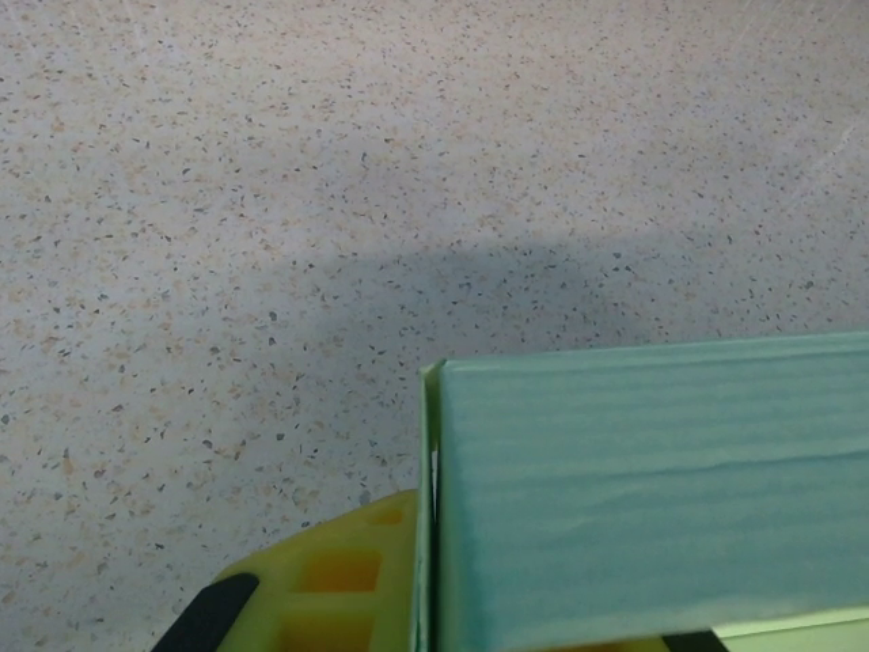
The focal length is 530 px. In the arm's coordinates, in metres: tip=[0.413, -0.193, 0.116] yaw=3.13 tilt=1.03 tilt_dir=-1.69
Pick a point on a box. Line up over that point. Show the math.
Box: pixel (652, 489)
Where the gripper would land: (441, 519)
Offset right in the picture ≈ 0.015 m
Offset up in the picture ≈ -0.004 m
Picture right, in the arm's axes = (cos(yaw), sin(yaw)) = (cos(3.13), sin(3.13)) = (-1.000, 0.012)
Picture up, in the arm's axes = (-sin(yaw), cos(yaw)) = (-0.012, -1.000)
Move = offset right · picture right + offset up · picture up = 0.015 · (-1.000, 0.012) + (-0.004) · (-0.012, -1.000) = (-0.015, 0.004) m
Target = tip + move = (0.413, -0.193) + (-0.015, 0.004) = (0.398, -0.189) m
Distance to move = √((-0.015)² + 0.004²) = 0.016 m
Lined up to begin with (within 0.02 m)? 0.016 < 0.02, so yes
